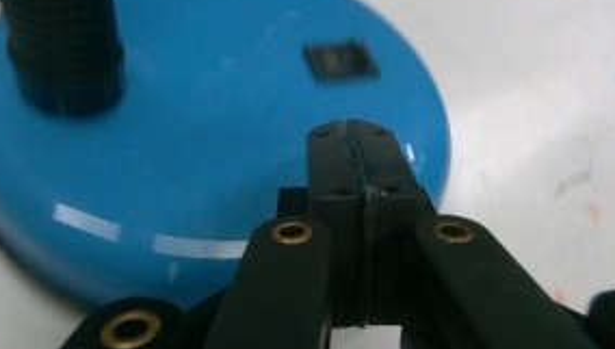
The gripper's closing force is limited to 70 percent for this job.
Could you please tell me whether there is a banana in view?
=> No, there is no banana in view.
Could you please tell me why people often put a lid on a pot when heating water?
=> A lid keeps the heat in, so the water boils sooner.
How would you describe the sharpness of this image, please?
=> Rather soft and slightly blurry.
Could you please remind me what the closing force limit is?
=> The closing force is limited to 70 percent.
depth of point [48, 317]
Use a full sentence.
=> Relative to the camera, point [48, 317] sits at a depth of 0.112 m.
For the small black switch located at [341, 61] and the black gooseneck located at [55, 20], whose distance to the camera is larger? Use a full sentence.
=> When the small black switch located at [341, 61] and the black gooseneck located at [55, 20] are compared by camera distance, the farther is the small black switch.
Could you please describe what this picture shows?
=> A black gripper with brass-coloured fittings is held over a glossy blue rounded base that has a ribbed black post and a small dark square on it, all on a pale surface.
